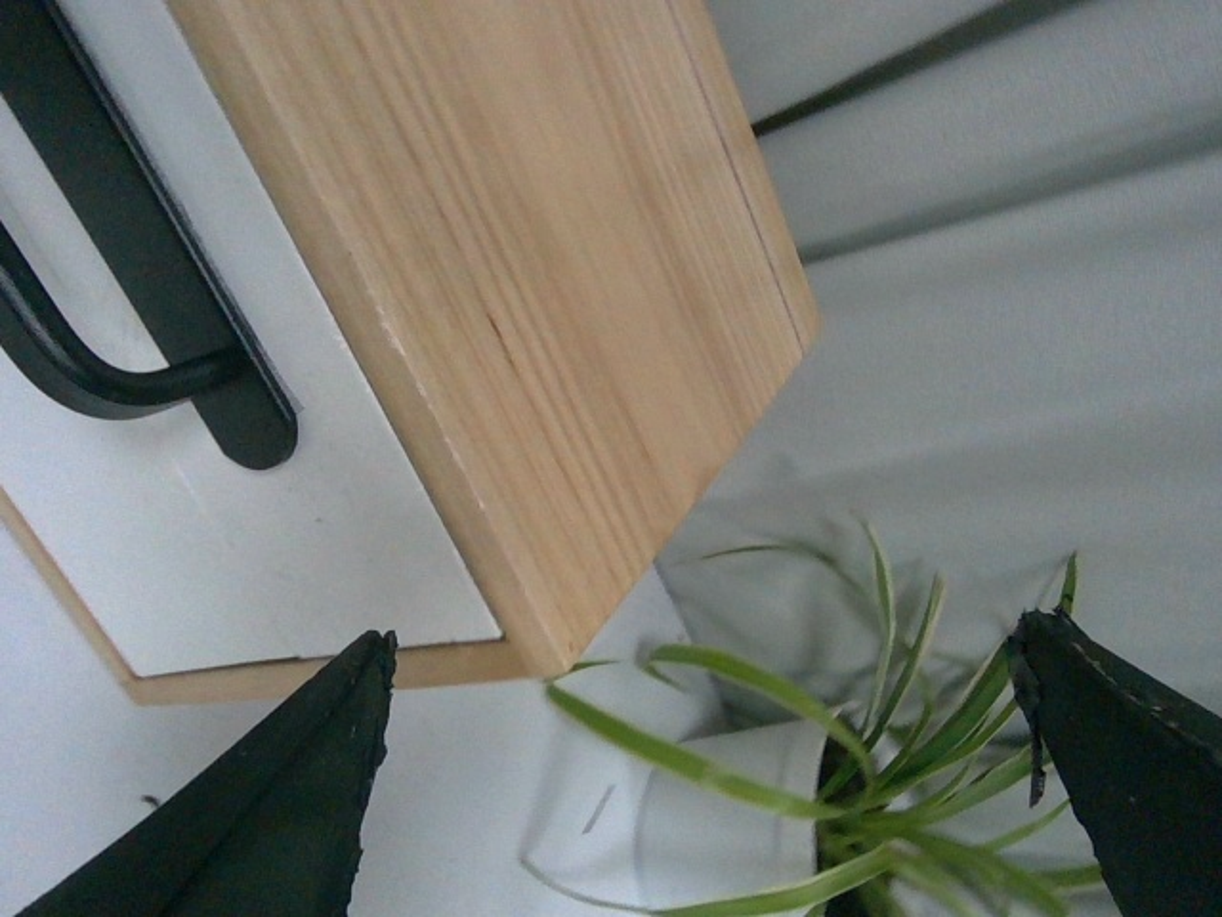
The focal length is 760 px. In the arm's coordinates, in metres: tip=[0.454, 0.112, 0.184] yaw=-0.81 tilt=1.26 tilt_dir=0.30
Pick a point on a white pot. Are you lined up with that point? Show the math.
White pot: at (650, 824)
Spot straight below the gripper: (408, 683)
Gap right in the image ≈ 0.364 m
Gap up in the image ≈ 0.003 m
Image right, in the arm's axes = (cos(yaw), sin(yaw)) = (cos(-0.81), sin(-0.81)) = (0.689, -0.724)
Image up, in the arm's axes = (-sin(yaw), cos(yaw)) = (0.724, 0.689)
Move = gap right × image right + gap up × image up = 0.364 × (0.689, -0.724) + 0.003 × (0.724, 0.689) = (0.253, -0.261) m
Target = tip + move = (0.454, 0.112) + (0.253, -0.261) = (0.707, -0.149) m
Distance to move = √(0.253² + (-0.261)²) = 0.363 m
Lined up (within 0.02 m)? 0.363 ≥ 0.02, so no
